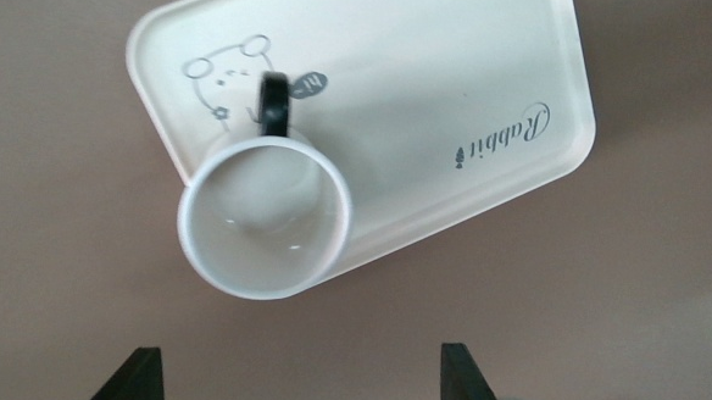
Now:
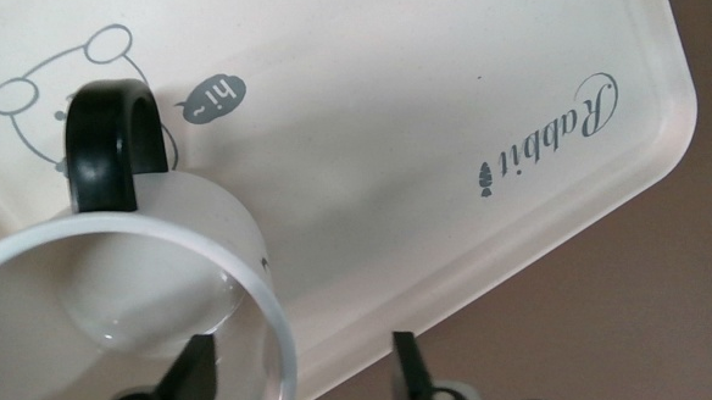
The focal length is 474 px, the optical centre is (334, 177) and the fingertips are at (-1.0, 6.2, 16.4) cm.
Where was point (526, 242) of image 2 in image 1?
[479, 200]
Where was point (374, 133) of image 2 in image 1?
[398, 119]
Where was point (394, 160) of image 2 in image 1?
[407, 137]
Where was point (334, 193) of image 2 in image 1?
[368, 151]
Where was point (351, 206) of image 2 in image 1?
[377, 161]
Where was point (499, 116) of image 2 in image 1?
[473, 120]
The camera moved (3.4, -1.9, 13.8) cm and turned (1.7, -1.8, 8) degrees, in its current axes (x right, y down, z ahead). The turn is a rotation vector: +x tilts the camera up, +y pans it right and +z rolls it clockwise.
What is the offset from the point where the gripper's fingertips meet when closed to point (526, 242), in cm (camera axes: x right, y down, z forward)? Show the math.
In image 1: (479, 200)
Lens distortion: small
With the camera's turn undone = (479, 200) rotated by (-1.7, 1.8, -8) degrees = (498, 193)
Disparity in y = 193 - 242 = -49 px
Pixels from centre = 193 - 177 = 16 px
Depth = (focal length × move down - pixels from centre × move ahead) / disparity = (474 × (-1.9) - 16 × 13.8) / (-49) = (-900.6 - 220.8) / (-49) = -1121.4 / (-49) = 22.9 cm
Right of the camera = (x - centre x) × depth / focal length = (526 - 334) × 22.9 / 474 = 9.3 cm
Down from the camera = (y - centre y) × depth / focal length = (242 - 177) × 22.9 / 474 = 3.1 cm
Offset = (right, down, depth) - fingertips = (9.3, 3.1, 22.9) - (-1.0, 6.2, 16.4) = (10.3, -3.1, 6.5) cm
Between the fingers? no
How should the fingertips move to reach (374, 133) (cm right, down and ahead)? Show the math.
In image 1: (398, 119)
Lens distortion: small
With the camera's turn undone = (398, 119) rotated by (-1.7, 1.8, -8) degrees = (405, 124)
Disparity in x = 405 - 374 = 31 px
Pixels from centre = 405 - 334 = 71 px
Depth = (focal length × move right - pixels from centre × move ahead) / disparity = (474 × 3.4 - 71 × 13.8) / 31 = (1611.6 - 979.8) / 31 = 631.8 / 31 = 20.4 cm
Right of the camera = (x - centre x) × depth / focal length = (374 - 334) × 20.4 / 474 = 1.7 cm
Down from the camera = (y - centre y) × depth / focal length = (133 - 177) × 20.4 / 474 = -1.9 cm
Offset = (right, down, depth) - fingertips = (1.7, -1.9, 20.4) - (-1.0, 6.2, 16.4) = (2.7, -8.1, 4.0) cm
Between the fingers? no
